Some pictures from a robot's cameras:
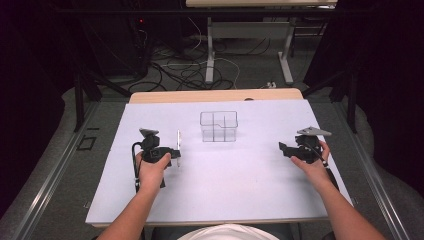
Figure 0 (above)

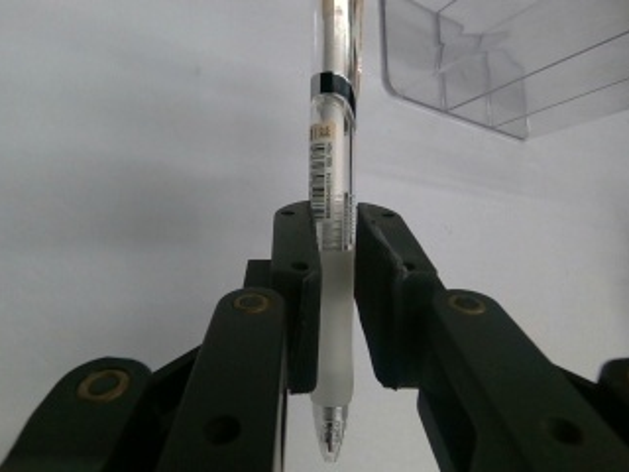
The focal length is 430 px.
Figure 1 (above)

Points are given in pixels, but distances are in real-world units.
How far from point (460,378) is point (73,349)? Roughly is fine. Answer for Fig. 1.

11 centimetres.

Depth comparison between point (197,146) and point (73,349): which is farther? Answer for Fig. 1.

Point (197,146).

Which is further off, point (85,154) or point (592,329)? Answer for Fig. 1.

Point (592,329).

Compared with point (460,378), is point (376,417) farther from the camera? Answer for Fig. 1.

Yes.

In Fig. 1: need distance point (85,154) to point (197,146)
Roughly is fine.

4 centimetres.

